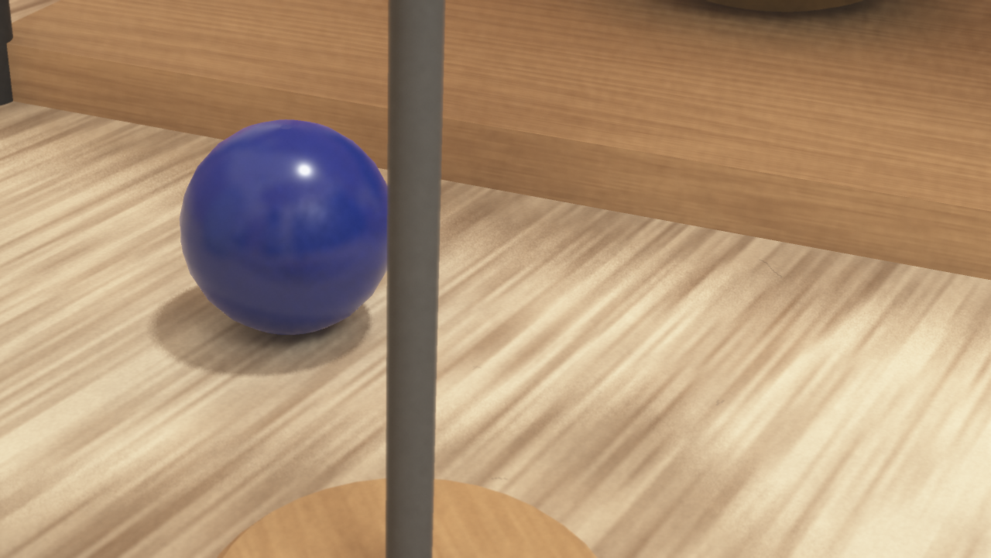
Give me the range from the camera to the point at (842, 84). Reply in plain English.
It's about 378 mm away.
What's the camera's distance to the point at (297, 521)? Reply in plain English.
It's 224 mm away.
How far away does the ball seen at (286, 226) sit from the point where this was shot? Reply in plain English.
That's 264 mm.
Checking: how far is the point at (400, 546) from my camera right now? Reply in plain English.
The camera is 203 mm from the point at (400, 546).
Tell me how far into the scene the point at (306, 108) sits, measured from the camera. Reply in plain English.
It's roughly 359 mm from the lens.
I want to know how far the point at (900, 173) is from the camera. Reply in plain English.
Depth: 329 mm.
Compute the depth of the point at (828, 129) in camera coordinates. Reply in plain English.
About 350 mm from the camera.
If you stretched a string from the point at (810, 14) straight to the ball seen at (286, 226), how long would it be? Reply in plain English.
Looks like 216 mm.
